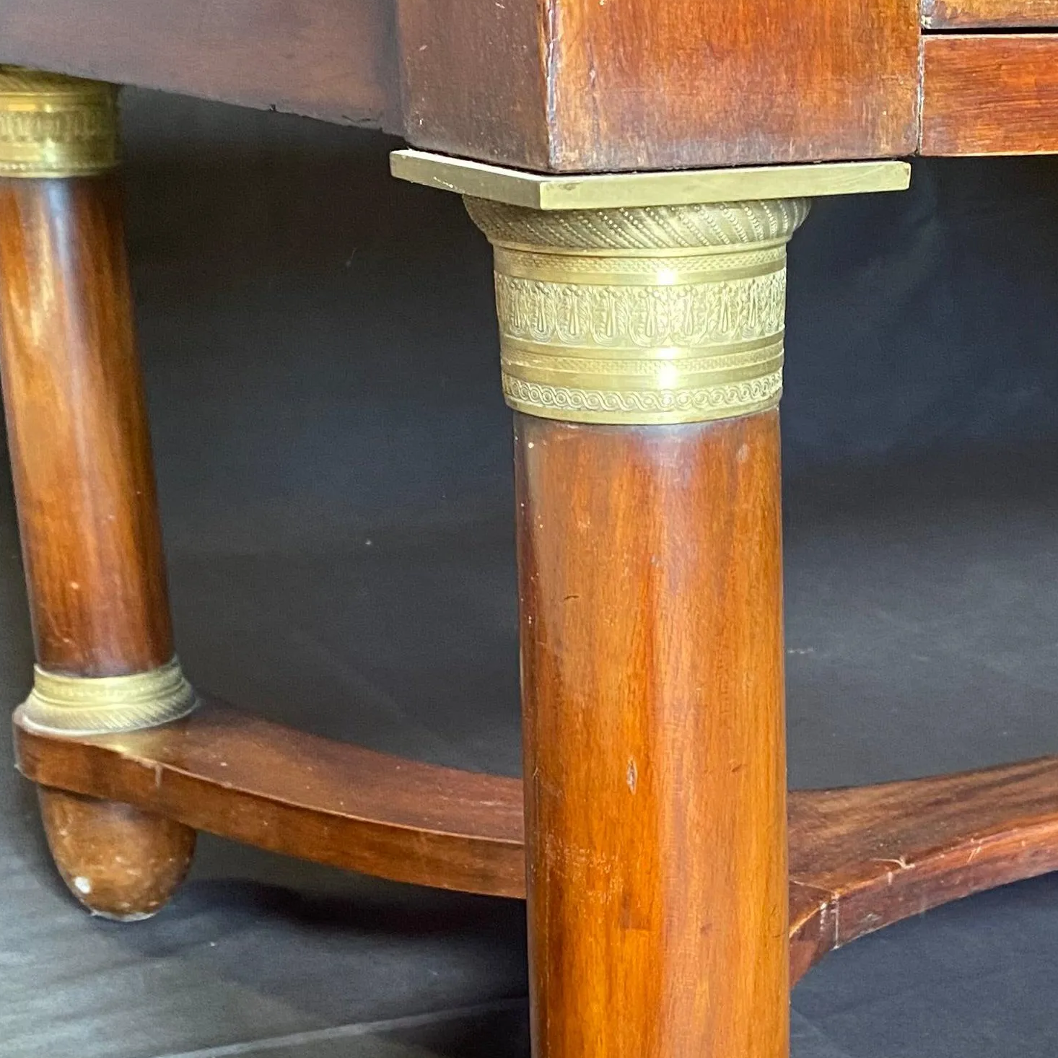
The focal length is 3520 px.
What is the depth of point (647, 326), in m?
1.084
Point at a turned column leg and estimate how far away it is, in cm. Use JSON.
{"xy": [654, 958], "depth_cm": 115.0}
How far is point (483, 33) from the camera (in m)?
1.055
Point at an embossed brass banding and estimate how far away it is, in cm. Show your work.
Pixel: (641, 307)
Edge pixels: (497, 311), (781, 307)
Span in pixels = √((781 − 497)² + (311 − 307)²) = 284 px
True span ≈ 8.8 cm
Depth = focal length × true span / span in pixels = 3520 × 8.8 / 284 = 109.1 cm
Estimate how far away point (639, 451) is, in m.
1.098
